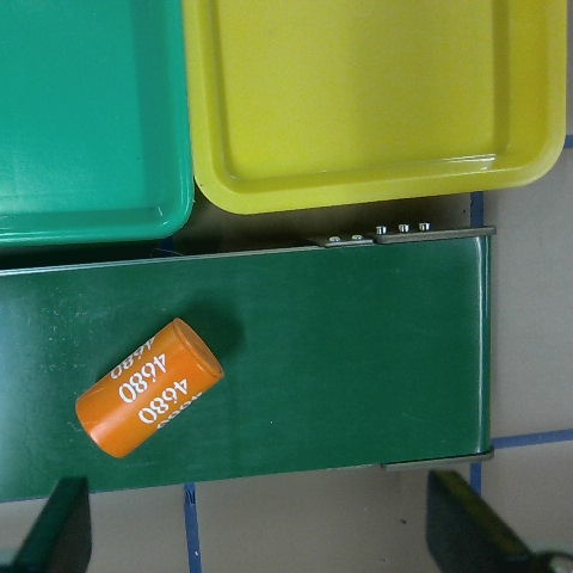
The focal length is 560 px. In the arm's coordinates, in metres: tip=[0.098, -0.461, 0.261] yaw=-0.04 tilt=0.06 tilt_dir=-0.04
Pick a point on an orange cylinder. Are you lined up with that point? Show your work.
Orange cylinder: at (172, 369)
Going straight down, the gripper lands at: (215, 343)
Gap right in the picture ≈ -0.028 m
Gap up in the picture ≈ -0.008 m
Picture right, in the arm's axes = (cos(yaw), sin(yaw)) = (cos(-0.04), sin(-0.04)) = (0.999, -0.040)
Picture up, in the arm's axes = (-sin(yaw), cos(yaw)) = (0.040, 0.999)
Move = gap right × picture right + gap up × picture up = -0.028 × (0.999, -0.040) + (-0.008) × (0.040, 0.999) = (-0.028, -0.007) m
New position = tip + move = (0.098, -0.461) + (-0.028, -0.007) = (0.070, -0.468) m
Distance to move = √((-0.028)² + (-0.007)²) = 0.029 m
Lined up (within 0.02 m)? 0.029 ≥ 0.02, so no
